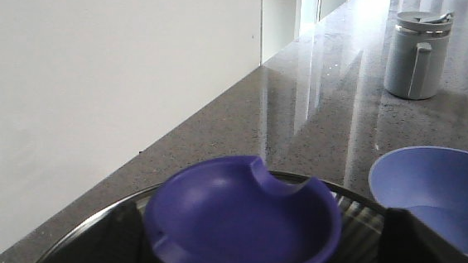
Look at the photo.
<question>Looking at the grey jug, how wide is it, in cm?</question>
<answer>8.1 cm.</answer>
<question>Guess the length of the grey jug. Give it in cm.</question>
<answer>13.8 cm.</answer>
